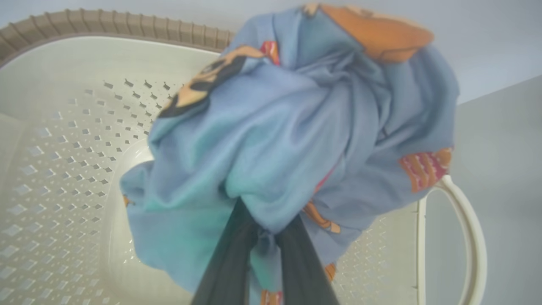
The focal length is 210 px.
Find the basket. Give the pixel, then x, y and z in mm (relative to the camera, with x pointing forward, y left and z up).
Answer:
(64, 140), at (149, 154, 19)

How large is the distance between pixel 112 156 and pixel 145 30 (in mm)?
131

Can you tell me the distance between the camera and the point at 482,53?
0.16 m

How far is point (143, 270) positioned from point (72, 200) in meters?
0.10

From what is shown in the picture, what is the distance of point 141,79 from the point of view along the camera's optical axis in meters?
0.14

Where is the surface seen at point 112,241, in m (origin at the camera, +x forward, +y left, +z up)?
(0.215, 0.167, -0.081)

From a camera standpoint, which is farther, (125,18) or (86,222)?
(86,222)

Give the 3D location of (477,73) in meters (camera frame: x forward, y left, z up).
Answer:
(0.182, -0.190, 0.084)

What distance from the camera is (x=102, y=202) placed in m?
0.21

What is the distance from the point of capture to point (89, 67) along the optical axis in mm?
123

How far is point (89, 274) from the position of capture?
0.19 m

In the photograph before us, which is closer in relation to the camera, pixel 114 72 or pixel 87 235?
pixel 114 72

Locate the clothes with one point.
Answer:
[279, 140]

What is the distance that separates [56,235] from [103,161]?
7.3cm

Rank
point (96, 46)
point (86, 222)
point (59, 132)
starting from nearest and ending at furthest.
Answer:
point (96, 46)
point (59, 132)
point (86, 222)

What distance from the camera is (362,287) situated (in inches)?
7.04

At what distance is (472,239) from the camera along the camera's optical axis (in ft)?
0.40

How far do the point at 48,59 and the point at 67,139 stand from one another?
66 millimetres

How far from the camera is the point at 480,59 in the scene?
16.4 cm
